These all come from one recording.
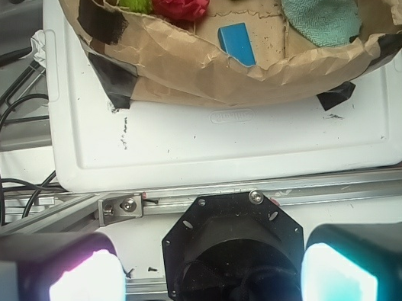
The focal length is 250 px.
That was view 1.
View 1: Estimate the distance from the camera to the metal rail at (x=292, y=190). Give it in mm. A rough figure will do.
279
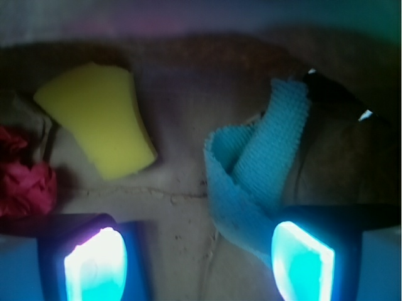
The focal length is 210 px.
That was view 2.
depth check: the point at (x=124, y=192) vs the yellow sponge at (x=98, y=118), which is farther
point at (x=124, y=192)
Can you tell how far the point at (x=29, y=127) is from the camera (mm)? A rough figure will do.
104
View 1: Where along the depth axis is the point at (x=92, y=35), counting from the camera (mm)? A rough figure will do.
161
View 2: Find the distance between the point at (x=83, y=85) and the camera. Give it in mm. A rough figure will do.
92
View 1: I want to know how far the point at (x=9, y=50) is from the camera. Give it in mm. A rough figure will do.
338
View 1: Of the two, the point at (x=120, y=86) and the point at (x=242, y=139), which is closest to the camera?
point at (x=120, y=86)
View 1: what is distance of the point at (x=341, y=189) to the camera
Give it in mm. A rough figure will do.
281
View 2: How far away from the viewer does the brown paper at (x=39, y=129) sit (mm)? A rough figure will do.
108
